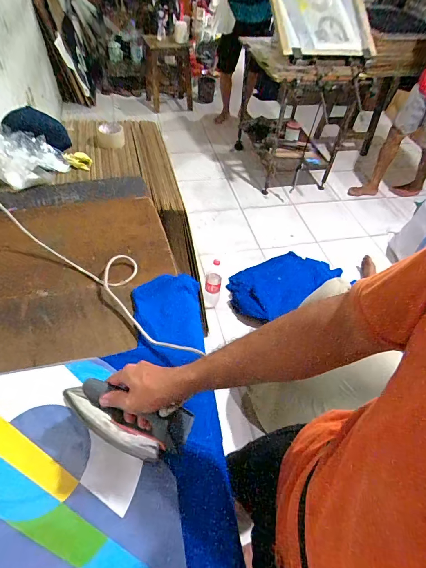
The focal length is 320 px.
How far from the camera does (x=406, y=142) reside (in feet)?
7.571

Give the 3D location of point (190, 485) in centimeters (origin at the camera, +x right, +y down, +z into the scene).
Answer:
(-3.6, 31.9, 50.5)

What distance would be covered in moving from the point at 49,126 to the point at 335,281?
1.120m

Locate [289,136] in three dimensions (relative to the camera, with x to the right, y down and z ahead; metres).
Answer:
(0.629, -1.216, 2.633)

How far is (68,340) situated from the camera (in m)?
0.643

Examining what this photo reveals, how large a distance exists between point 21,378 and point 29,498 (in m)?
0.203

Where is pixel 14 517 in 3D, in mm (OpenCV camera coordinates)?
(-285, 335, 457)

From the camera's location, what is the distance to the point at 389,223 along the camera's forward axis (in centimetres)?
230.9

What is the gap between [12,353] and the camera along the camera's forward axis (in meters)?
0.619

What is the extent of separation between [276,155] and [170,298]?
6.932ft

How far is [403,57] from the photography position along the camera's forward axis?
208.4cm

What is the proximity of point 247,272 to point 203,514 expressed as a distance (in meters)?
1.513

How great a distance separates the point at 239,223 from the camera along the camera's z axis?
2.098 metres

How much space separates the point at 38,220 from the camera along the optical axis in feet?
2.654

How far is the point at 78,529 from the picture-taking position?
45.4cm

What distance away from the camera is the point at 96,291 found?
721 mm

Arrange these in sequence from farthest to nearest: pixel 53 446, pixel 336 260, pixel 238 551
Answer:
1. pixel 336 260
2. pixel 53 446
3. pixel 238 551

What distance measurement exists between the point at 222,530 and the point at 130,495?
0.149 m

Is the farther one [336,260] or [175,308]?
[336,260]

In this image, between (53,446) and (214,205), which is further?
(214,205)

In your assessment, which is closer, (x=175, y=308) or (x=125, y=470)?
(x=125, y=470)

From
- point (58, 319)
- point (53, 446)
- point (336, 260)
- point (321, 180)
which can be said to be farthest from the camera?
point (321, 180)

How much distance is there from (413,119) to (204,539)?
2578mm
